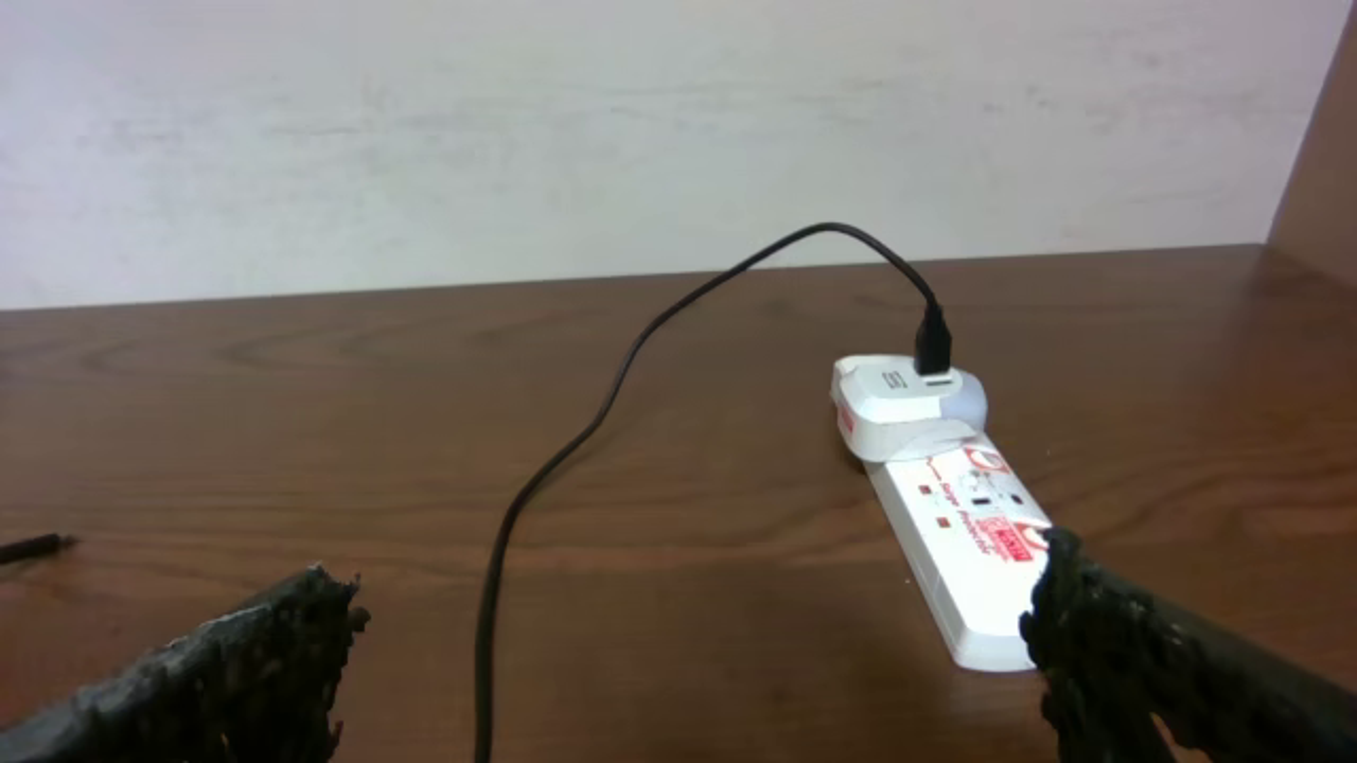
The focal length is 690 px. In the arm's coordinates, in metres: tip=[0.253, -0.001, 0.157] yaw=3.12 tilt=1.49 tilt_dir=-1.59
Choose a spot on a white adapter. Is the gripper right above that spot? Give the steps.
White adapter: at (963, 511)
Spot straight below the gripper: below the image
Gap right in the image ≈ 0.123 m
Gap up in the image ≈ 0.178 m
Image right, in the arm's axes = (cos(yaw), sin(yaw)) = (cos(3.12), sin(3.12)) = (-1.000, 0.022)
Image up, in the arm's axes = (-sin(yaw), cos(yaw)) = (-0.022, -1.000)
Move = gap right × image right + gap up × image up = 0.123 × (-1.000, 0.022) + 0.178 × (-0.022, -1.000) = (-0.127, -0.175) m
Target = tip + move = (0.253, -0.001) + (-0.127, -0.175) = (0.126, -0.176) m
Length of the move = √((-0.127)² + (-0.175)²) = 0.216 m
Lined up (within 0.02 m)? 0.216 ≥ 0.02, so no
